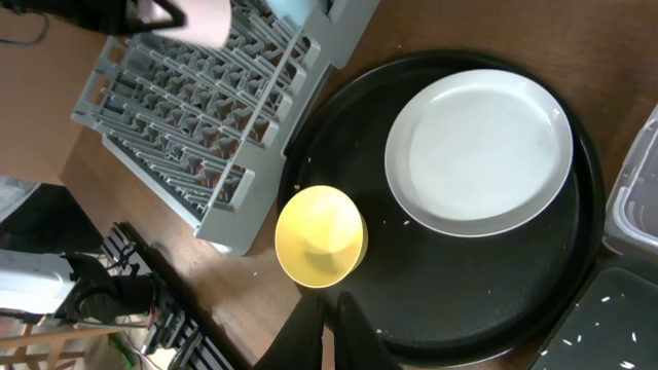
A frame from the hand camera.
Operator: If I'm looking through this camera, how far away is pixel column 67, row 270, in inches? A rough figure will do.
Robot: Approximately 17 inches
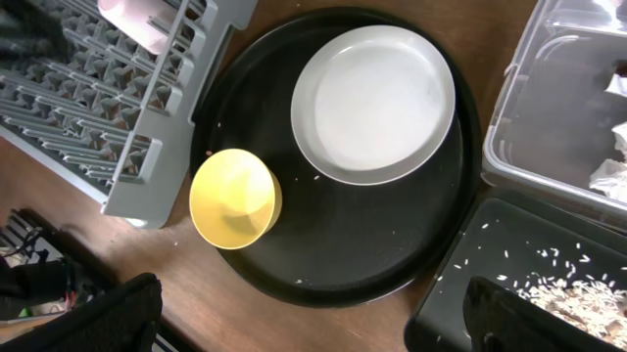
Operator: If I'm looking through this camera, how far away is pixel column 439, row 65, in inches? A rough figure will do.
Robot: Approximately 14 inches
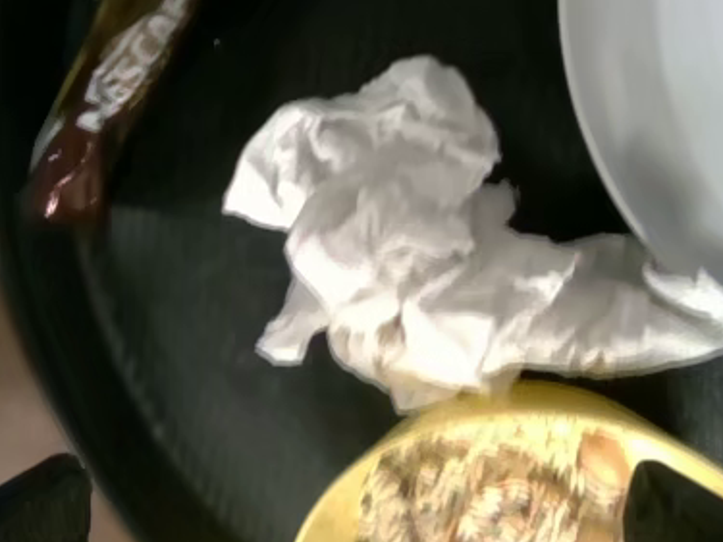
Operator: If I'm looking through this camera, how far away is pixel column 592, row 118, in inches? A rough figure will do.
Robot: Approximately 6 inches
